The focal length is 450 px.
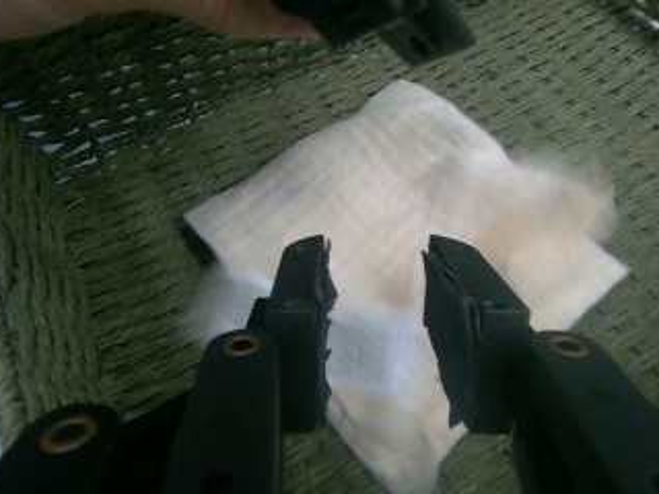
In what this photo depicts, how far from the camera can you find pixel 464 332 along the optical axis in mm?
77

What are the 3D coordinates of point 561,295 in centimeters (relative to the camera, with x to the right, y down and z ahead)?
(9.5, 2.0, 18.1)

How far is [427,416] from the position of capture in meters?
0.151

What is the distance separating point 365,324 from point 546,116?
0.552 feet

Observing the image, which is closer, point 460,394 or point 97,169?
point 460,394

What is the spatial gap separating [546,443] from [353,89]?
236 millimetres

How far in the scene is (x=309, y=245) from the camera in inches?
4.03

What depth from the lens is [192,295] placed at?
207 millimetres

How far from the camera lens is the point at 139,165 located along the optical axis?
0.240 meters

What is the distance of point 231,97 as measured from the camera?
0.853ft

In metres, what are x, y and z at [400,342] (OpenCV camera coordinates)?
(0.027, 0.036, 0.170)

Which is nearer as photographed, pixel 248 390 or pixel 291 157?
pixel 248 390

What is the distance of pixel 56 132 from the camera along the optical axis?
226mm

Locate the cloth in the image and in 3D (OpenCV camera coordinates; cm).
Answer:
(398, 206), at (3.1, -1.8, 19.7)

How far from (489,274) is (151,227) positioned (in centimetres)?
18.3

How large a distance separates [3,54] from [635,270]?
0.962 feet

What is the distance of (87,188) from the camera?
0.768 feet

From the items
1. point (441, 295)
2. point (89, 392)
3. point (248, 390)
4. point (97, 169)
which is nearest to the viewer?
point (248, 390)
